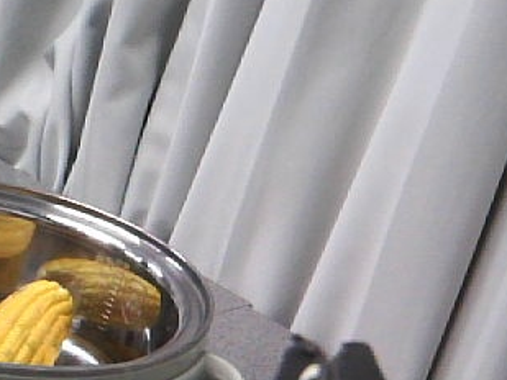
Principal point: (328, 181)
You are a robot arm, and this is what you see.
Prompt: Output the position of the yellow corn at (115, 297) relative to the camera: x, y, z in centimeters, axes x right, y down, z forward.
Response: (-14.3, 7.8, 54.0)

